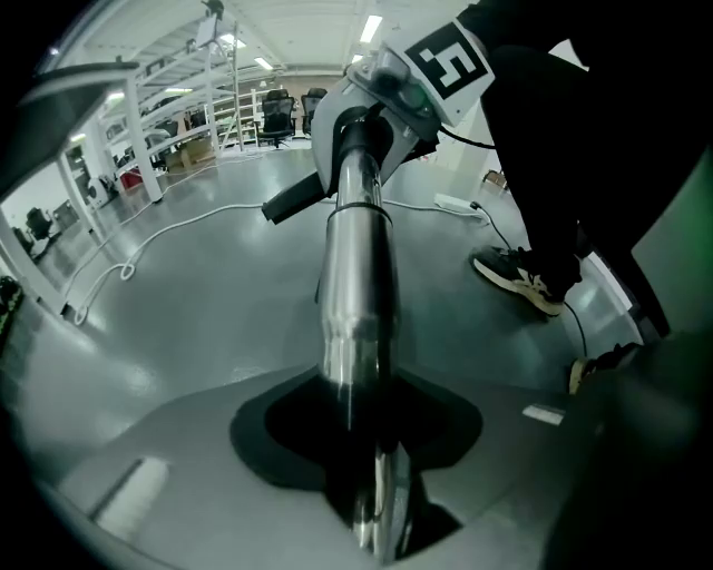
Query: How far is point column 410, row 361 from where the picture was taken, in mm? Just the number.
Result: 228
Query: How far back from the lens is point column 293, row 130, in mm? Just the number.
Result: 2026
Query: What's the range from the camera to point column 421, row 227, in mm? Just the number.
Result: 493
